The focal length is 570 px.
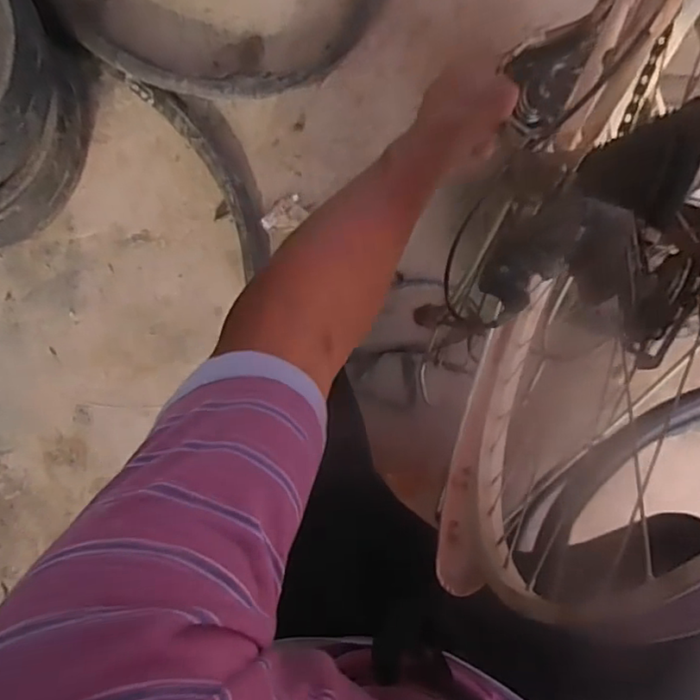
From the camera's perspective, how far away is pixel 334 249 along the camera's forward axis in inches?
14.61

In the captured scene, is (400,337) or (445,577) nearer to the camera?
(445,577)

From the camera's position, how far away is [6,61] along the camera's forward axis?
77.3 centimetres

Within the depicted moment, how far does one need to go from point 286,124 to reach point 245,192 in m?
0.13

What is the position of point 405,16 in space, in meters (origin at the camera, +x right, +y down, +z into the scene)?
(0.077, -0.496, 0.976)

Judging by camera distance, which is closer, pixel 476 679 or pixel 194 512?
pixel 194 512

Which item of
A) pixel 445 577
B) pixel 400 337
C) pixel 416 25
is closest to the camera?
pixel 445 577

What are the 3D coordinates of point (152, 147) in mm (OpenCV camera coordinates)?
(-318, -311, 944)

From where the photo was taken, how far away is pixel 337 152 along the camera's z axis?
0.95 meters

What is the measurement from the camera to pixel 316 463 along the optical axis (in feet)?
1.01

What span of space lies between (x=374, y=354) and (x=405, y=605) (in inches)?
16.84

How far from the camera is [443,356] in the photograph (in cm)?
79.0

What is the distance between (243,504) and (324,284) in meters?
0.17

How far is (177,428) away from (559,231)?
9.54 inches

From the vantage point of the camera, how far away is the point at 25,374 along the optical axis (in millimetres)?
892

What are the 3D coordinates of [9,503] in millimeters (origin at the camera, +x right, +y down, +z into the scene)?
(-544, 247, 842)

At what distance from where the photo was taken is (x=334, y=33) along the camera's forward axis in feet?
3.21

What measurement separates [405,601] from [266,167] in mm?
696

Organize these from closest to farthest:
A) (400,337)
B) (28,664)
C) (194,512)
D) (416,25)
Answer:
(28,664) → (194,512) → (400,337) → (416,25)

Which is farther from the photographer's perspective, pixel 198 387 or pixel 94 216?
pixel 94 216

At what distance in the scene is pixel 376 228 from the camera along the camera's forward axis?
40.6 cm

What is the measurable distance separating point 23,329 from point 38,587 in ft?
2.77

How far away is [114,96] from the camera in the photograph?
960 millimetres
